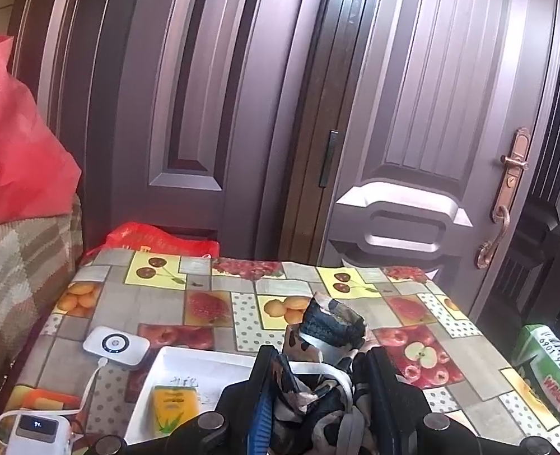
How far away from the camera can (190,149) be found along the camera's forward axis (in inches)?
35.81

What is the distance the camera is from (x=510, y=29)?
2.729ft

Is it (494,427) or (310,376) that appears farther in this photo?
(494,427)

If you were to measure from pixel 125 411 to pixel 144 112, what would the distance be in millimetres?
754

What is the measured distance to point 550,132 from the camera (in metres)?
1.483

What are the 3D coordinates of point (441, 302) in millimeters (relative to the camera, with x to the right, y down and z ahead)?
(366, 164, 710)

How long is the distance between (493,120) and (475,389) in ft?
2.916

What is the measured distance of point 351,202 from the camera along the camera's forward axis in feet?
3.338

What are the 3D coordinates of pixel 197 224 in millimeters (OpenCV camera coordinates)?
(-240, -11, 987)

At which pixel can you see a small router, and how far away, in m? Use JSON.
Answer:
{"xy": [115, 344], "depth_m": 0.437}

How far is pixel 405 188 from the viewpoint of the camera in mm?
1017

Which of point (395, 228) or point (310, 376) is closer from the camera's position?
point (310, 376)

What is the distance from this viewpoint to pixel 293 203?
2.815 ft

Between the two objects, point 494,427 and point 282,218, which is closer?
point 494,427

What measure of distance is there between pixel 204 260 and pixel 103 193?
393 mm

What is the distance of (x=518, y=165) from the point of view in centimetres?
96.5

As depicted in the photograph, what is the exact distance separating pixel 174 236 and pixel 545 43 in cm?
144.7

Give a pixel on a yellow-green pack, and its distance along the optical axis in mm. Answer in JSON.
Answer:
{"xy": [174, 403], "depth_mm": 345}

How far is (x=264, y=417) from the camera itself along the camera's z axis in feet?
0.278
